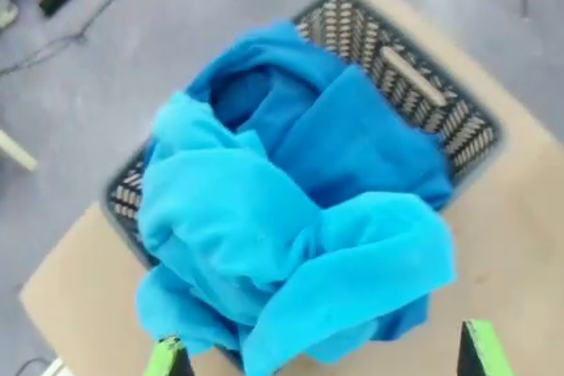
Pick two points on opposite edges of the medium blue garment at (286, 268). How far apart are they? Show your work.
True span ≈ 22.0 cm
Edge pixels: (142, 205), (414, 325)
Span in pixels = √((414 − 142)² + (325 − 205)²) = 297 px
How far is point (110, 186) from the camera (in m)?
0.386
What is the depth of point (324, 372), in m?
0.485
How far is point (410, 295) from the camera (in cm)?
31.3
